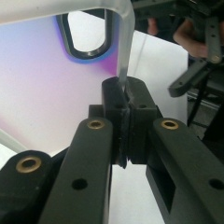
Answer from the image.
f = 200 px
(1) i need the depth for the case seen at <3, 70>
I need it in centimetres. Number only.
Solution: 11.2
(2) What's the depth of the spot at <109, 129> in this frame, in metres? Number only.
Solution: 0.078
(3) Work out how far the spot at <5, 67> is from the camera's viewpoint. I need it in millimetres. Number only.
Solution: 110
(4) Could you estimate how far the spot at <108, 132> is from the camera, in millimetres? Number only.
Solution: 76
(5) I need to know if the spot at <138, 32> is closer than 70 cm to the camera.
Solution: Yes.
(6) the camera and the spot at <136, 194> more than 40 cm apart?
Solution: No.
